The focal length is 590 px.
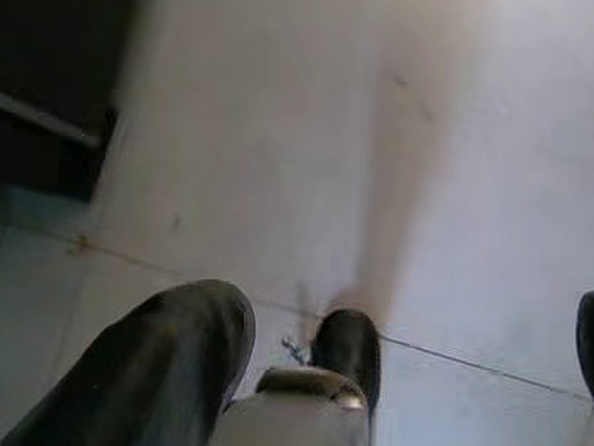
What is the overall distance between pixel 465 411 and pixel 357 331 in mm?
143

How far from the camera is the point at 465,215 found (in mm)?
629

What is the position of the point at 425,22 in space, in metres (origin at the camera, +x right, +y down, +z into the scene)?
(0.142, -0.221, 0.647)

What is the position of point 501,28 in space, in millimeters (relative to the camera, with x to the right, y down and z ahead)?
(223, -213, 632)

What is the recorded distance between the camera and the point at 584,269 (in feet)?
1.96

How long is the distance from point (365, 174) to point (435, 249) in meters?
0.11

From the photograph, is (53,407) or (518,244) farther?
(518,244)

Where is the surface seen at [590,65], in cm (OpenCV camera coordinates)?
(31.9, -17.3, 61.6)

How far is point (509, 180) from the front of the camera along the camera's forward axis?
0.63 m

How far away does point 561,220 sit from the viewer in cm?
60.8

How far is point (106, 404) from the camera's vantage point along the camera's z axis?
64mm

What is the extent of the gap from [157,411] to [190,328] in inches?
0.61

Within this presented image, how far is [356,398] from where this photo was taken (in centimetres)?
32.5

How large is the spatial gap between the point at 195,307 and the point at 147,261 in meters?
0.63

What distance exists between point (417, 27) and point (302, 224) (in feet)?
0.83

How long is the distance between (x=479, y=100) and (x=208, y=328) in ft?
1.98

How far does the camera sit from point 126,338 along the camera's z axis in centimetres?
7.5

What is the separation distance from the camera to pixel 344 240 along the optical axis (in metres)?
0.65

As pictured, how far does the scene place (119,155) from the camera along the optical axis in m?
0.71
